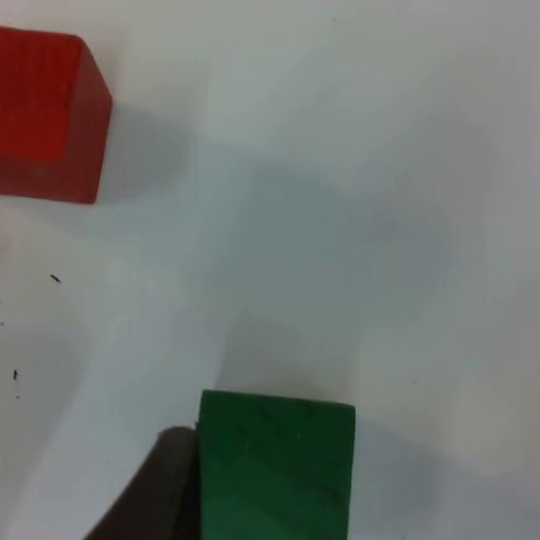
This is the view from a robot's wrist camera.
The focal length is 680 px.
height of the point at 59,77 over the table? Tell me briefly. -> The point at 59,77 is 50 mm above the table.
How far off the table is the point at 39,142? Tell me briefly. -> The point at 39,142 is 50 mm above the table.
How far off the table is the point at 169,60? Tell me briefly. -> Relative to the table, the height of the point at 169,60 is 0 mm.
